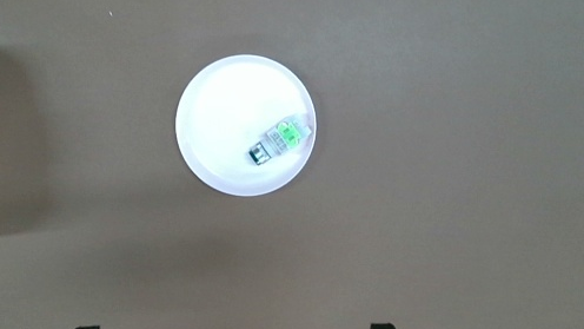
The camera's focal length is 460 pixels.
Width across the round white-pink plate located at (x=229, y=146), please. Measure in millimeters. Answer in a sentence.
Answer:
The round white-pink plate located at (x=229, y=146) is roughly 185 mm across.
What's the camera depth reading for the round white-pink plate located at (x=229, y=146)? Measure in millimeters. Answer in a sentence.
Answer:
Measured from the camera, the round white-pink plate located at (x=229, y=146) is 611 mm away.
